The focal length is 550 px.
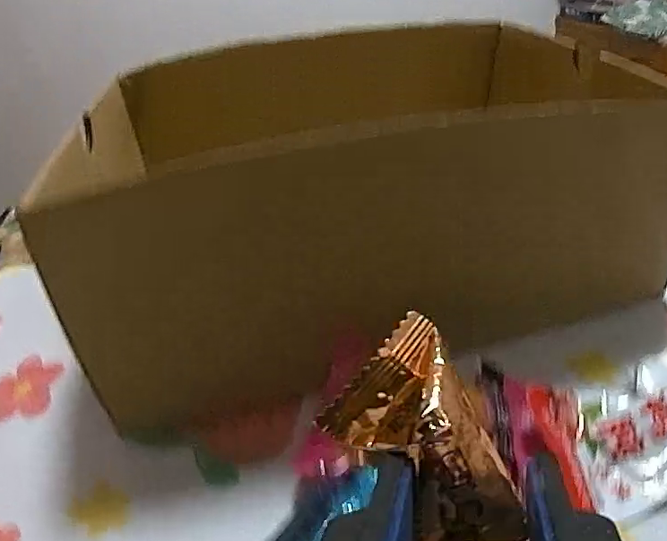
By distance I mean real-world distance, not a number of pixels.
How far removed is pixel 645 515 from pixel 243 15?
6.627 feet

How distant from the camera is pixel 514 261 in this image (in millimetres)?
235

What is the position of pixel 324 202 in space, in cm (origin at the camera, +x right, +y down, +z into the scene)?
(-0.3, -2.4, 19.8)

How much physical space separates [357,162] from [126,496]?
0.168m

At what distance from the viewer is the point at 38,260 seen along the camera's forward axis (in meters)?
0.183

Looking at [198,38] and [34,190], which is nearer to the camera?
[34,190]

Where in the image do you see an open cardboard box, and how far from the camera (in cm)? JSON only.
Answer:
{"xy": [371, 200], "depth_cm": 20.1}

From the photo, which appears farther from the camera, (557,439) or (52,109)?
(52,109)

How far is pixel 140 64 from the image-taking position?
1.855 m

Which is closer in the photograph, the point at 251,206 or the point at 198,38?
the point at 251,206

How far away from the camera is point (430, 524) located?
10.6 centimetres

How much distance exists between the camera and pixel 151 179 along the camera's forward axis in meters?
0.177

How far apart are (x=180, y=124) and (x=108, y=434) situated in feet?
0.767

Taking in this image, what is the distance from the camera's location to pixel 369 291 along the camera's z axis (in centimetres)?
22.5

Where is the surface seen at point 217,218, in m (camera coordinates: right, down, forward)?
(-0.041, -0.019, 0.191)

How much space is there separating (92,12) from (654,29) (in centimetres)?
194.1

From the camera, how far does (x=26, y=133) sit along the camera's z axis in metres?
1.862

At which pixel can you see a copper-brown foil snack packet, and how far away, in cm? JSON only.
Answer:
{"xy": [443, 450], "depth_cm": 10.6}

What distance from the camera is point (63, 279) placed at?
0.621 ft
